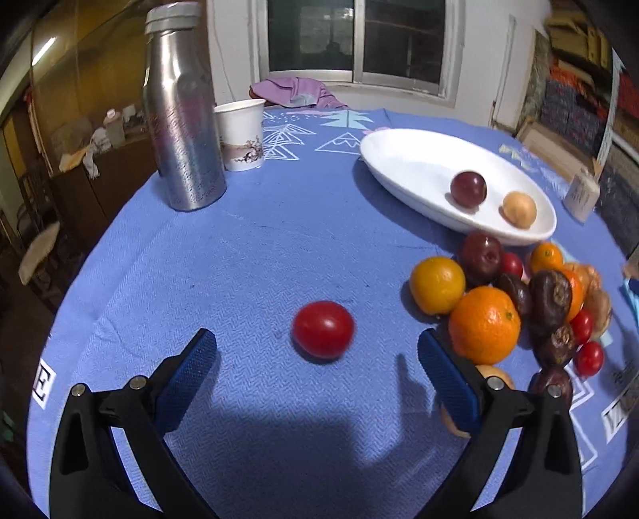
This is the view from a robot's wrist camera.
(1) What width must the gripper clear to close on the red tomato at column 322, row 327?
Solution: approximately 3.0 centimeters
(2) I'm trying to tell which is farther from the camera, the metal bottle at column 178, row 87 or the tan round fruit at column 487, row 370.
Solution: the metal bottle
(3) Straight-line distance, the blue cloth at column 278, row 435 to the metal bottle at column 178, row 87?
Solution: approximately 25.4 centimeters
